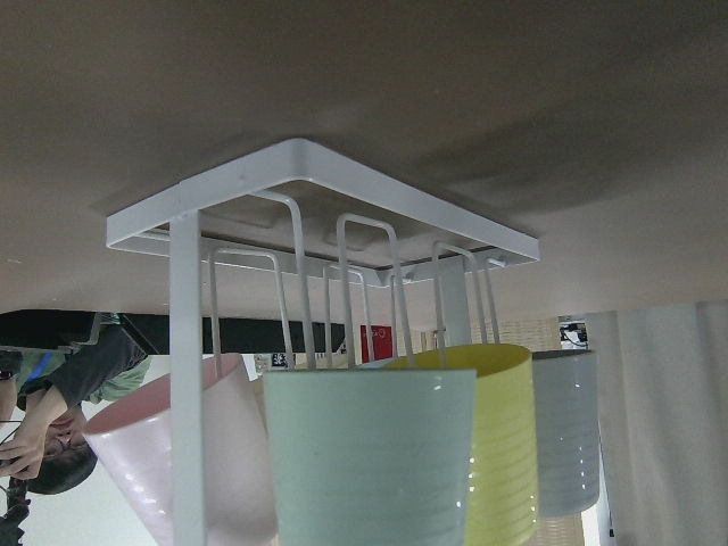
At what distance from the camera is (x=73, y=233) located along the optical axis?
27.4 centimetres

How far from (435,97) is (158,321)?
55.1 centimetres

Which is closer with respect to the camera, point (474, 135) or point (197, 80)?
point (197, 80)

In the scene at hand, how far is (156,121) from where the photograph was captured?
0.162 meters

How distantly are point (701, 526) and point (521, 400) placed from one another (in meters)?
1.411

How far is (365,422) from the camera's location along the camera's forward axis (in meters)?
0.154

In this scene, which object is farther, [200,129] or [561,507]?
[561,507]

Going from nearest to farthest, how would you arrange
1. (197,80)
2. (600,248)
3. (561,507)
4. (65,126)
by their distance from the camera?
(197,80), (65,126), (561,507), (600,248)

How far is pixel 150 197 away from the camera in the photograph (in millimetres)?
225

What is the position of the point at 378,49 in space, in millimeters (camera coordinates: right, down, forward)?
(3, -56, 132)

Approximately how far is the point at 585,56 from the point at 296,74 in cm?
7.7

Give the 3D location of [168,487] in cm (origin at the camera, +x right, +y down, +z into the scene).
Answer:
(-8.1, 8.7, 21.8)

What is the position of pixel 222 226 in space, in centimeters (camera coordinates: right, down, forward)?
(-7.5, -2.6, 27.8)

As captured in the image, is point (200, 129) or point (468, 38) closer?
point (468, 38)

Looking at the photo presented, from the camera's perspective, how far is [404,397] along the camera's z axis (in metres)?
0.155

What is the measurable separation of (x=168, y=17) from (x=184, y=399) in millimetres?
133

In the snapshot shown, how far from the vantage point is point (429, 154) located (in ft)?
0.649

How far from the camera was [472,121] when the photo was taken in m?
0.173

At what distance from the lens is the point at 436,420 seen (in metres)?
0.160

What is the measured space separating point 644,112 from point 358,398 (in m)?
0.131

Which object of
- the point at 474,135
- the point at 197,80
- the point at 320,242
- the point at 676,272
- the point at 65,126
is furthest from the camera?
the point at 676,272

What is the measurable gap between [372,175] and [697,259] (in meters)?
0.380

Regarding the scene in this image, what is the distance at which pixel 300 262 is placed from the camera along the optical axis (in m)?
0.204
